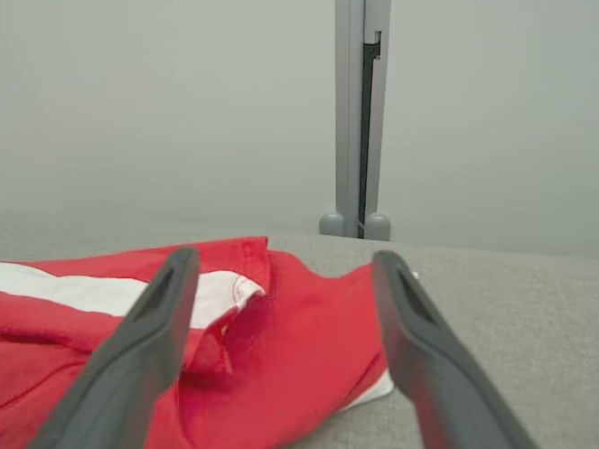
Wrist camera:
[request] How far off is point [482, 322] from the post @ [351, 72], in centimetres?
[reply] 41.2 cm.
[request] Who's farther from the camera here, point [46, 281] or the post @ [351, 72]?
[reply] The post @ [351, 72].
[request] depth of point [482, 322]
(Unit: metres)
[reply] 0.286 m.
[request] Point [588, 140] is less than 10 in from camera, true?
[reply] No.
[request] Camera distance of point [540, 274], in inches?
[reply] 13.6 in.
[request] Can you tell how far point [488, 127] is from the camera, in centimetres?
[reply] 58.5 cm.
